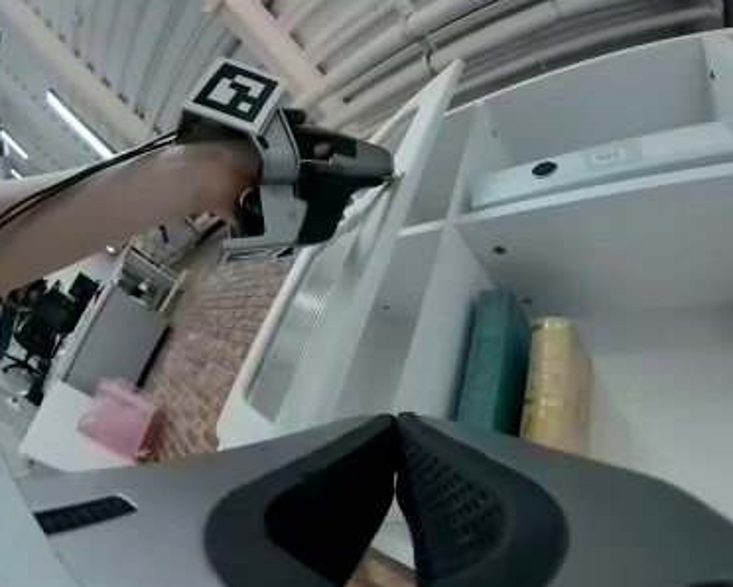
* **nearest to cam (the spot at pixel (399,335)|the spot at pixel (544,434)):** The spot at pixel (544,434)
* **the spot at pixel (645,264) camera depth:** 256 mm
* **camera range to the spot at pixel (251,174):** 233 mm
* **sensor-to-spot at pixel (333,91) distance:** 1233 mm
